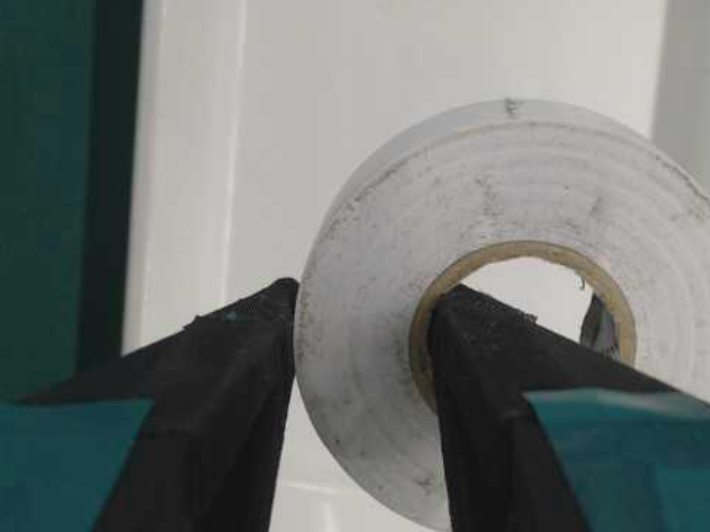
Input: Point [659, 312] vs point [37, 324], which is nearer the lens?
Output: point [659, 312]
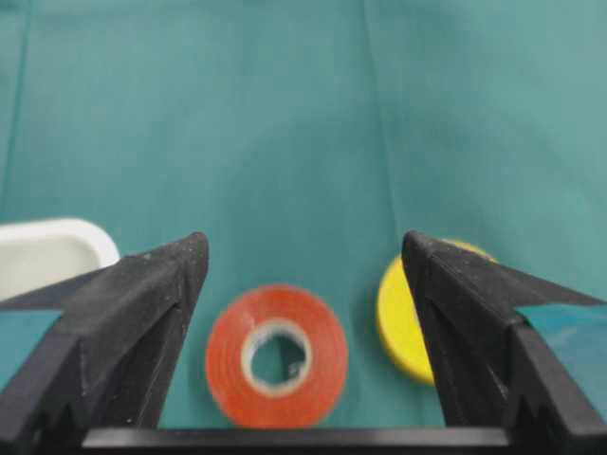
Input: Point [442, 154] vs point [233, 323], which is nearer the lens?
Output: point [233, 323]
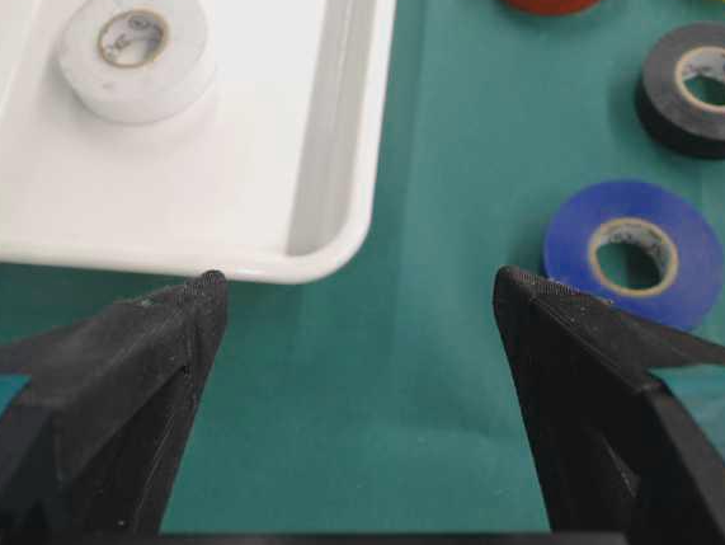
Input: Point [695, 81] vs point [24, 244], which is nearer the lens?
Output: point [24, 244]
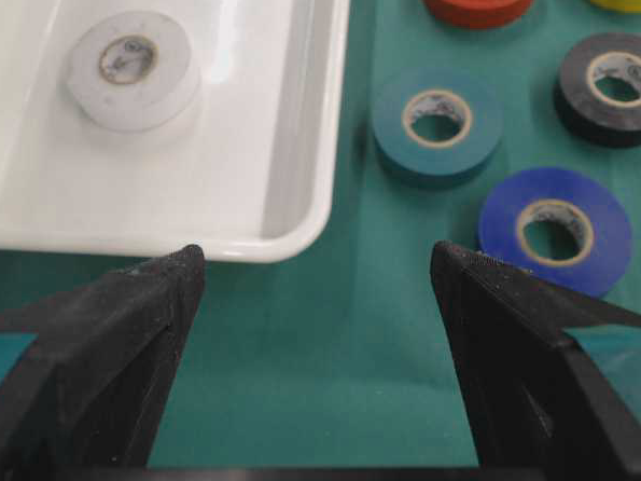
Input: Point [138, 133] vs point [112, 326], which is nearer the lens?
Output: point [112, 326]
